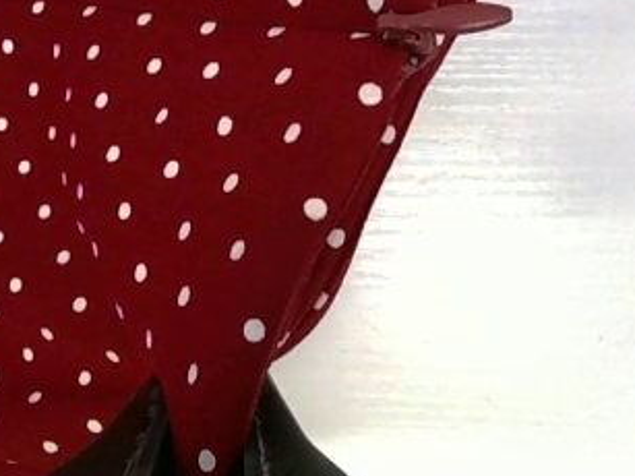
In the real scene, the surface at (87, 286) and the surface at (468, 288) are separated by 10.7 cm, point to point.
In the real scene, the surface at (391, 187) and the surface at (166, 1) are separated by 8.1 cm, point to point.
In the real scene, the surface at (400, 336) and the surface at (472, 338) are separated by 2.1 cm, point to point.
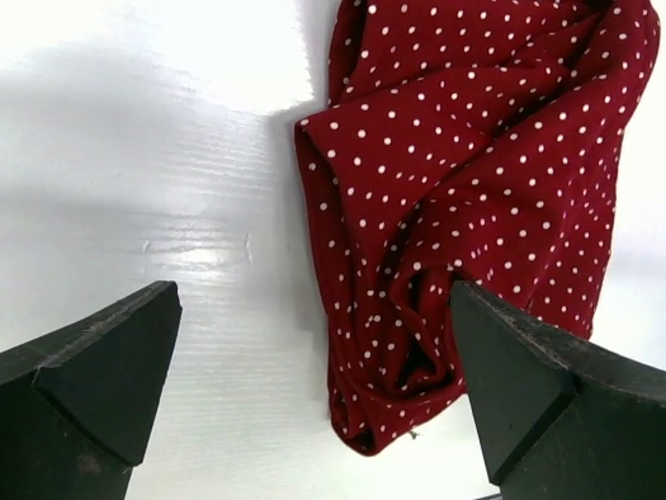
In the real scene, the surface at (26, 123) and the surface at (529, 43) are separated by 22.5 cm, point to point.
In the real scene, the surface at (131, 208) and the surface at (608, 494) are separated by 17.8 cm, point to point.
In the real scene, the surface at (249, 424) and the surface at (595, 26) are separated by 26.9 cm, point to point.
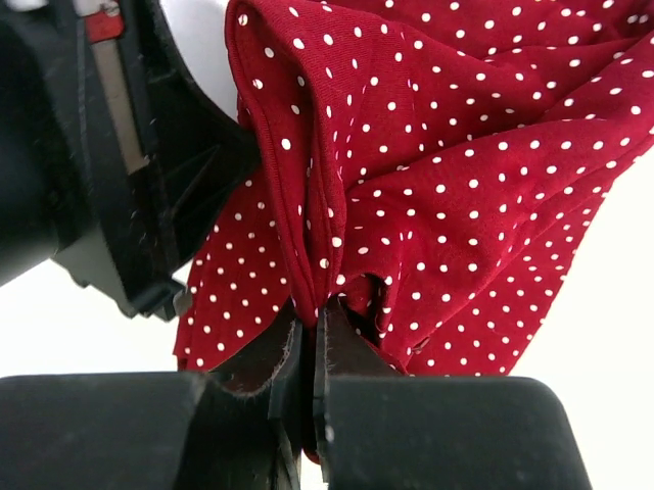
In the real scene, the surface at (331, 369) and the surface at (189, 161) are separated by 10.0 cm, point to point.
In the real scene, the surface at (78, 405) and the surface at (156, 299) are separated by 8.7 cm, point to point.
In the real scene, the surface at (617, 219) and the surface at (60, 304) are separated by 32.7 cm, point to point.
